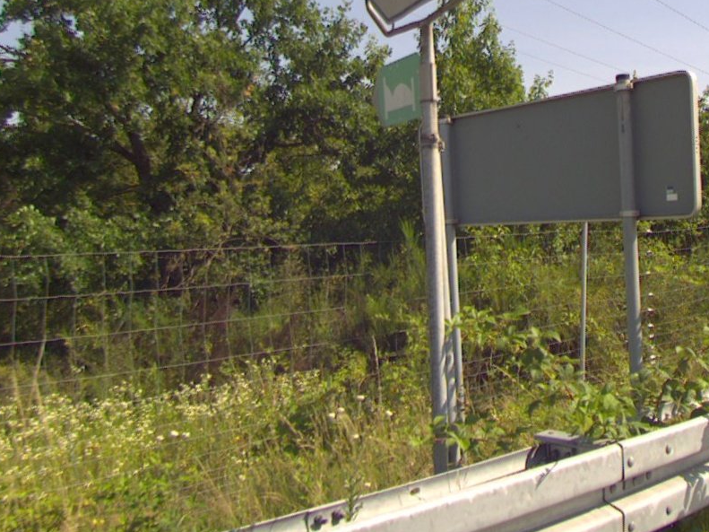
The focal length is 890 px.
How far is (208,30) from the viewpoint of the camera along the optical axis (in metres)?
13.3

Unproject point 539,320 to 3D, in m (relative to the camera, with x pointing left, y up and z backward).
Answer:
(-1.98, -0.56, -9.45)

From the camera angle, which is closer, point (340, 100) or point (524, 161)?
point (524, 161)

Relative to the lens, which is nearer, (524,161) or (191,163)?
(524,161)

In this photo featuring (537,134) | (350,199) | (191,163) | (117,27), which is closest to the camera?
(537,134)

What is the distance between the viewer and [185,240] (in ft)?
36.6

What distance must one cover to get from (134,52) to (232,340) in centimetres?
394

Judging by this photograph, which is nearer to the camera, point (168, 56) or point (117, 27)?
point (117, 27)

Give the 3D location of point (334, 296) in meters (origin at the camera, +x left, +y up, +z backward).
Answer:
(0.24, -0.38, -12.01)

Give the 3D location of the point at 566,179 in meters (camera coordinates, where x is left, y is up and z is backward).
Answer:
(-1.32, 0.51, -5.43)

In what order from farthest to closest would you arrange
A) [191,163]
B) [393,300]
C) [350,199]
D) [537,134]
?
[350,199]
[191,163]
[393,300]
[537,134]

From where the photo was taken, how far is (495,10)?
13988 mm

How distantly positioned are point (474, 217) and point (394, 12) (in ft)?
8.76

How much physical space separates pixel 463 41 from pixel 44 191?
7.42 meters

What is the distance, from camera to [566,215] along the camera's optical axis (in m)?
5.42

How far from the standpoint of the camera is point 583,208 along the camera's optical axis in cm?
529

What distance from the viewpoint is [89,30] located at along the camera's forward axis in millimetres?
13029

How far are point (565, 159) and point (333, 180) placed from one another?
10697 mm

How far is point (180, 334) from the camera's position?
1103 cm

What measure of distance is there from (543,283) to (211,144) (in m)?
4.71

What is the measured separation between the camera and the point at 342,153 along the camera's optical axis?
13.6 metres

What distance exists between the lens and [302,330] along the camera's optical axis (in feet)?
36.7

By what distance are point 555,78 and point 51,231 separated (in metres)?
7.31
